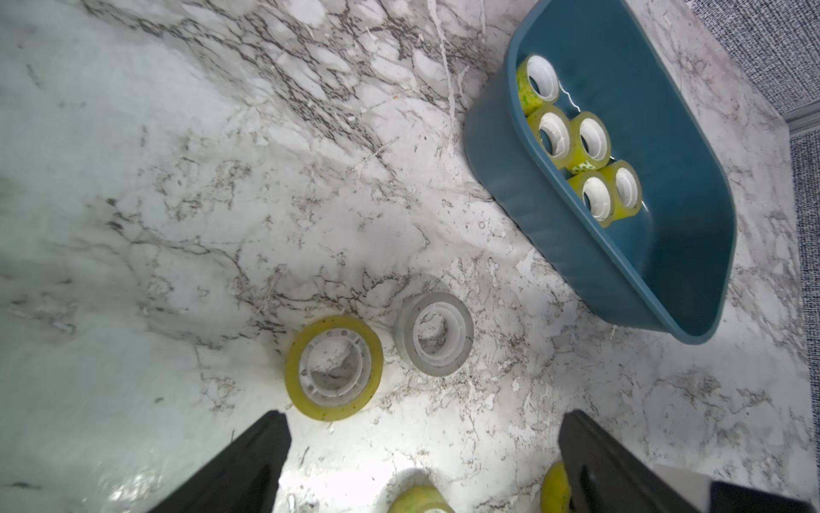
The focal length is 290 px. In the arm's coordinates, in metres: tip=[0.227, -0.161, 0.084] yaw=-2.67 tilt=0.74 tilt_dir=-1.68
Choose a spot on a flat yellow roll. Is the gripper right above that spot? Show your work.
Flat yellow roll: pixel (333, 368)
Where the gripper would land: (368, 381)
Offset right in the image ≈ -0.013 m
Offset up in the image ≈ 0.005 m
Image right, in the arm's axes = (cos(yaw), sin(yaw)) = (cos(-2.67), sin(-2.67)) = (-0.891, -0.454)
Image up, in the arm's axes = (-sin(yaw), cos(yaw)) = (0.454, -0.891)
Move = offset right × image right + offset up × image up = -0.013 × (-0.891, -0.454) + 0.005 × (0.454, -0.891) = (0.014, 0.001) m
New position = tip + move = (0.227, -0.161) + (0.014, 0.001) = (0.241, -0.160) m
Distance to move = √(0.014² + 0.001²) = 0.014 m
Lined up (within 0.02 m)? 0.014 < 0.02, so yes
